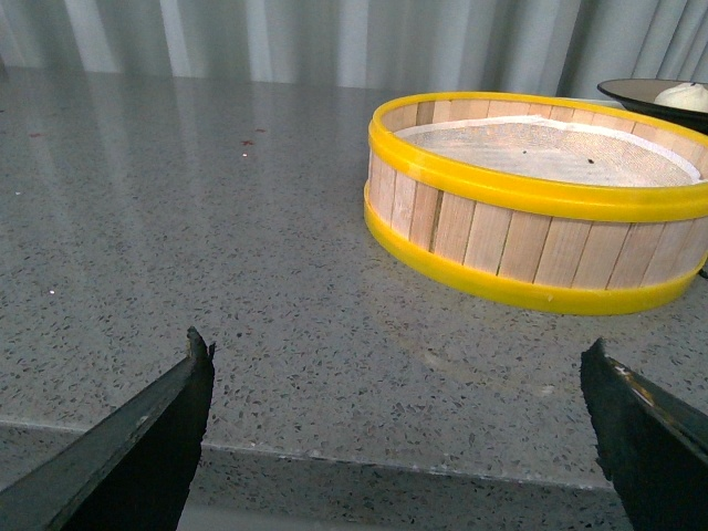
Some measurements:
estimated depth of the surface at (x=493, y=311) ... 8.9 in
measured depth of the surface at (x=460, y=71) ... 27.8 in
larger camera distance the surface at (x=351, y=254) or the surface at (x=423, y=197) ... the surface at (x=351, y=254)
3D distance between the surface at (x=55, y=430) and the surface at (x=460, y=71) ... 28.4 in
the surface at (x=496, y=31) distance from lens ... 27.5 in
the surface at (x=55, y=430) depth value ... 6.2 in
